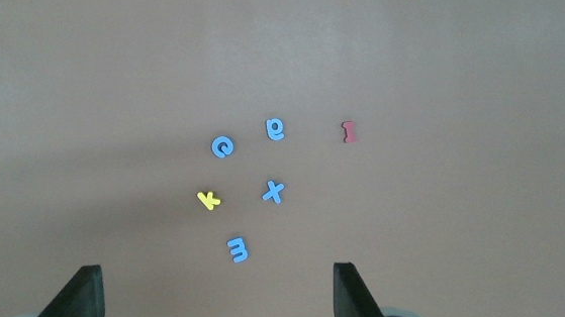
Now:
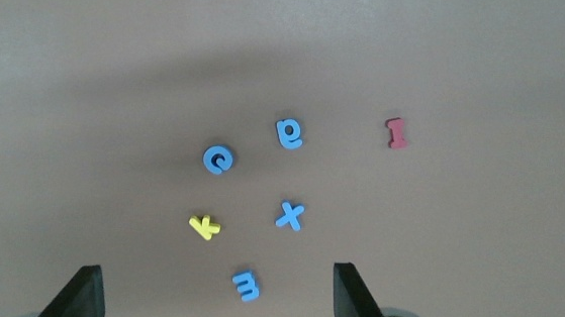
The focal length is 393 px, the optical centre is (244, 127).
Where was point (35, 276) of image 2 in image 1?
[67, 241]
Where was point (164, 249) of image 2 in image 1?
[175, 218]
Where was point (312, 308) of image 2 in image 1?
[288, 269]
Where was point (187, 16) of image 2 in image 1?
[207, 43]
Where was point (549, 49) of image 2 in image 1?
[445, 78]
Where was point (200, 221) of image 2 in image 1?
[206, 195]
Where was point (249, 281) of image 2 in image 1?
[240, 245]
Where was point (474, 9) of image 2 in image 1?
[397, 50]
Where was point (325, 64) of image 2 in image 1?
[301, 81]
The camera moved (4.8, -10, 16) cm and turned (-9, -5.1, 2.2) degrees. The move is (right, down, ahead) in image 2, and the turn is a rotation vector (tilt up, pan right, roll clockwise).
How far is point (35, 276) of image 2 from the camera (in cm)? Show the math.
Same point in image 1: (67, 241)
Lens distortion: small
Corrected for the turn = (67, 241) rotated by (9, 5.1, -2.2) degrees = (116, 179)
Disparity in y = 179 - 276 = -97 px
Pixels from centre = 179 - 127 = 52 px
Depth = (focal length * move down - pixels from centre * move ahead) / disparity = (393 * (-10) - 52 * 16) / (-97) = (-3930 - 832) / (-97) = -4762 / (-97) = 49.1 cm
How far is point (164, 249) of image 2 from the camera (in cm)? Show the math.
Same point in image 1: (175, 218)
Lens distortion: small
Corrected for the turn = (175, 218) rotated by (9, 5.1, -2.2) degrees = (214, 156)
Disparity in y = 156 - 249 = -93 px
Pixels from centre = 156 - 127 = 29 px
Depth = (focal length * move down - pixels from centre * move ahead) / disparity = (393 * (-10) - 29 * 16) / (-93) = (-3930 - 464) / (-93) = -4394 / (-93) = 47.2 cm
